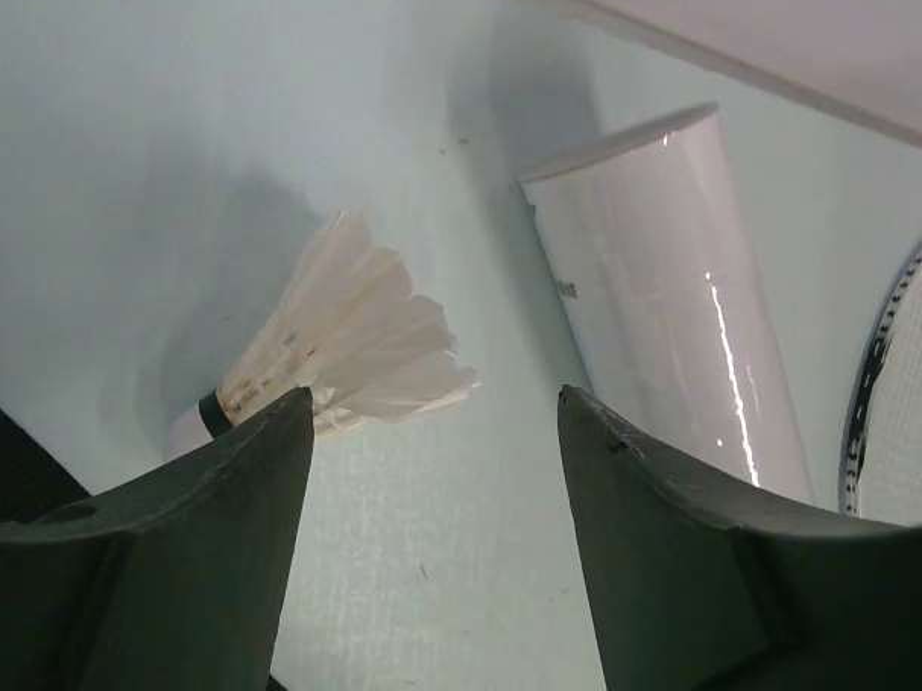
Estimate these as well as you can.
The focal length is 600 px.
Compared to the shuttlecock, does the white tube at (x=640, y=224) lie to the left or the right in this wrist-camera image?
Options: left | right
right
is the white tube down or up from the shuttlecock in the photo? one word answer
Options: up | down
up
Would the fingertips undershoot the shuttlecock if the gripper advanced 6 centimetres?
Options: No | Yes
No
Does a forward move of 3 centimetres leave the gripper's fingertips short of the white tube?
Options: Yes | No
Yes
